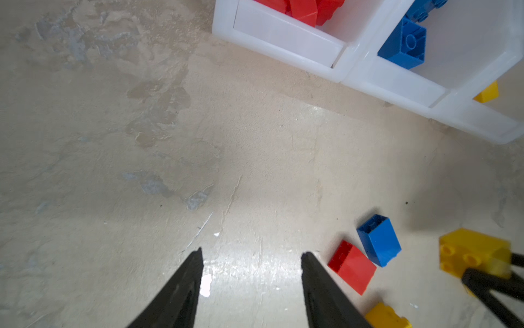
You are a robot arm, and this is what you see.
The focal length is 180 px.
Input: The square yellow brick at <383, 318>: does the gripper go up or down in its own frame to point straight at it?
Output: Down.
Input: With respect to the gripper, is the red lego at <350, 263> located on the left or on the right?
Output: Right.
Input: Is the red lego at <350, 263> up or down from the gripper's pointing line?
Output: Down.
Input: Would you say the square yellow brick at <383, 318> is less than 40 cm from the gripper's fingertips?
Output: Yes.
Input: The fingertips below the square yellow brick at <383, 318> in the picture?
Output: No.
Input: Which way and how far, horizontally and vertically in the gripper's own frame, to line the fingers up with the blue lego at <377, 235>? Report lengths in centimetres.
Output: Right 13.0 cm; down 6.3 cm.
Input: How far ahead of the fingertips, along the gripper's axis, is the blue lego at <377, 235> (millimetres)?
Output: 74 mm.
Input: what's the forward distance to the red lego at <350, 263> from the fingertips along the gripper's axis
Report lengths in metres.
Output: 0.056 m.
